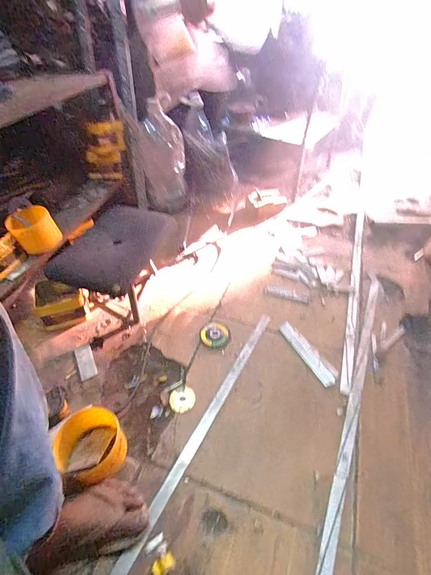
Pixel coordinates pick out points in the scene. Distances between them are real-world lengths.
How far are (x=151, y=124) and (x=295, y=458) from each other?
99.6 cm

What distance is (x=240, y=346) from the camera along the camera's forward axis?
0.768m

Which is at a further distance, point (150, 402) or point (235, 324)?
point (235, 324)

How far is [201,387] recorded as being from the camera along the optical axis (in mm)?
689

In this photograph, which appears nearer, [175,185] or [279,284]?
[279,284]

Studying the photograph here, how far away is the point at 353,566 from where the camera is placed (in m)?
0.478

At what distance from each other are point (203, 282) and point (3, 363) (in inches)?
25.12

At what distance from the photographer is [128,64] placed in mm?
825

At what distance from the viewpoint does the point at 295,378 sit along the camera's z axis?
70.2cm

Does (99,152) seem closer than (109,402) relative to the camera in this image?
No

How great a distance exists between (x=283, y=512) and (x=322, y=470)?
0.106 metres

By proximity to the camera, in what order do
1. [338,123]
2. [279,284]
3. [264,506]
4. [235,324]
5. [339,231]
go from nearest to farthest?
[264,506], [235,324], [279,284], [339,231], [338,123]

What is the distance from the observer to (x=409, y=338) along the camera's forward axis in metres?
0.779

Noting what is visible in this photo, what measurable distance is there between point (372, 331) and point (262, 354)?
0.306 meters

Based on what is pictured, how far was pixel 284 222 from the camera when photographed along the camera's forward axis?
44.96 inches

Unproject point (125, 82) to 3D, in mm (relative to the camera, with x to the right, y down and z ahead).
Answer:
(-272, -621, 897)

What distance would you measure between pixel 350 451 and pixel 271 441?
15.6 centimetres

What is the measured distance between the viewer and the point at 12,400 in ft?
1.164

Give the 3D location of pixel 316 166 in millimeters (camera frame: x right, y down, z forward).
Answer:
(435, -519, 1269)

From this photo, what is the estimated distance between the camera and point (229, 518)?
20.59 inches

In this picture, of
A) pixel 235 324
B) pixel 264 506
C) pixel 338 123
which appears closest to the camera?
pixel 264 506

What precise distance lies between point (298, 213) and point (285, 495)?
0.938 meters

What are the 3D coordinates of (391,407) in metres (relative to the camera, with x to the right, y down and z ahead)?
(0.382, 0.262, 0.645)
